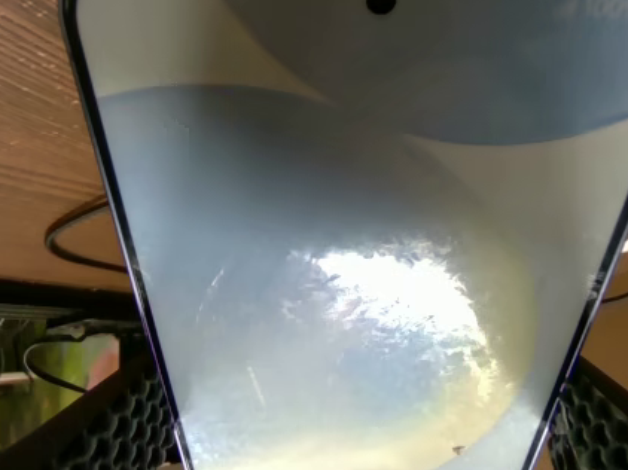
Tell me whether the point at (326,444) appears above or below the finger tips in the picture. below
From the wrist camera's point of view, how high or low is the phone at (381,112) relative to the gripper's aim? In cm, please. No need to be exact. 6 centimetres up
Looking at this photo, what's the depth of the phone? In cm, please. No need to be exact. 6 centimetres
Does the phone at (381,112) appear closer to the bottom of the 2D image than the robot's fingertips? no
